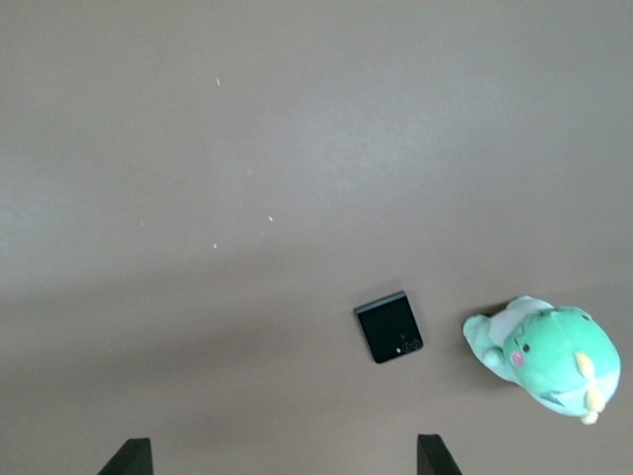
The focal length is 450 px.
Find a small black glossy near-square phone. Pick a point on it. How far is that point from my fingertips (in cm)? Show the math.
Where the fingertips would meet: at (285, 445), depth ≈ 16.4 cm
Small black glossy near-square phone: at (393, 337), depth ≈ 61.5 cm
Ahead = object depth − fingertip depth = 61.5 − 16.4 = 45.1 cm
Right of the fingertips ≈ 11.9 cm
Down from the fingertips ≈ 1.6 cm
Total distance = √(ahead² + right² + down²) = √(45.1² + 11.9² + 1.6²) = 46.7 cm
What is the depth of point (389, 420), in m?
0.642
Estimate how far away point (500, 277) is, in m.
0.606
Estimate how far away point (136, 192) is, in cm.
57.9
